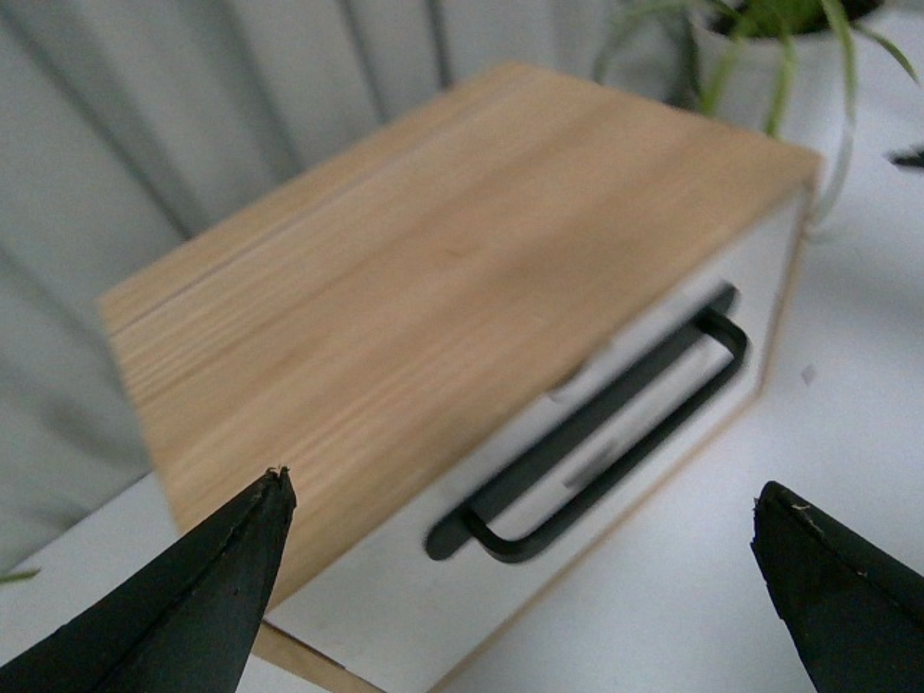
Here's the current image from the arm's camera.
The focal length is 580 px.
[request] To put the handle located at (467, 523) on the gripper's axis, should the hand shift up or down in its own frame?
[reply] down
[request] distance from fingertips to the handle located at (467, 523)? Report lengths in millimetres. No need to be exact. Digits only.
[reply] 153
